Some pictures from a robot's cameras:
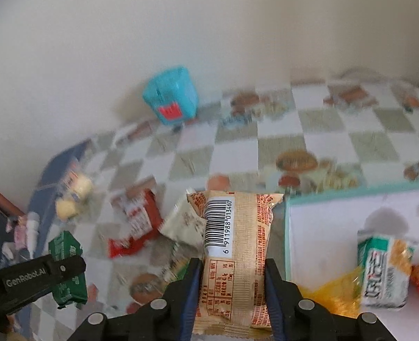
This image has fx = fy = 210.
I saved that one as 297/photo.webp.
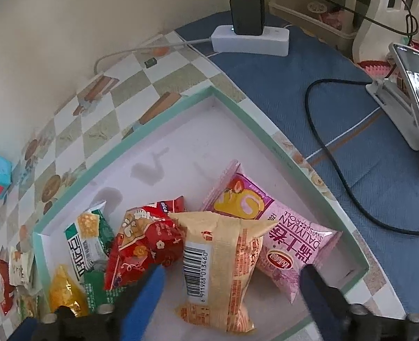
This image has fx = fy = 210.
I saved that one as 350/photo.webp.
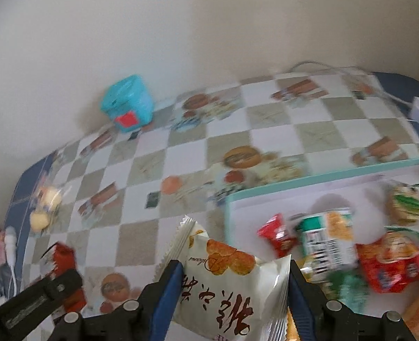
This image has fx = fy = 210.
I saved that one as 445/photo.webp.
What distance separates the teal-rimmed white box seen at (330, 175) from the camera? 20.6 centimeters.
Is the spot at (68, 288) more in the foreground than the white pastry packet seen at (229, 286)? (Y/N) N
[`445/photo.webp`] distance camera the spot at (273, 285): Around 9.1 centimeters.
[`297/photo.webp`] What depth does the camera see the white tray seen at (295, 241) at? Close to 19.0 centimeters.
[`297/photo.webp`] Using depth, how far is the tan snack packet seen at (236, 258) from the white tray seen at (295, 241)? They're about 11.7 centimeters apart.
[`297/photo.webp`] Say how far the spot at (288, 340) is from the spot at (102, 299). I get 27.3 centimeters.
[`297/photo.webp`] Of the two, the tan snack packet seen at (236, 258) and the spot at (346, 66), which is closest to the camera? Pretty sure it's the tan snack packet seen at (236, 258).
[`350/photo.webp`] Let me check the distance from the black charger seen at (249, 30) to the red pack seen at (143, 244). The distance is about 30.0 centimeters.
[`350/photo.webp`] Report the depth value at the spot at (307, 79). About 24.1 centimeters from the camera.
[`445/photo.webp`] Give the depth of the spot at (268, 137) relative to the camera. The spot at (268, 137) sits about 29.7 centimeters away.
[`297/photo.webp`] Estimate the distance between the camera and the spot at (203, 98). Maybe 43.4 centimeters.
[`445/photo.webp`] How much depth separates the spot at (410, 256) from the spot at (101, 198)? Approximately 21.6 centimeters.
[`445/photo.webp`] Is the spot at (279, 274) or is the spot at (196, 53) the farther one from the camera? The farther one is the spot at (196, 53).
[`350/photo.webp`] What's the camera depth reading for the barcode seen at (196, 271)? Estimated at 11.1 centimeters.
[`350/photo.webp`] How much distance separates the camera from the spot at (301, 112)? Around 21.8 centimeters.
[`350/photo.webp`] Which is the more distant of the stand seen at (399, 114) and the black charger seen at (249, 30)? The black charger is farther.
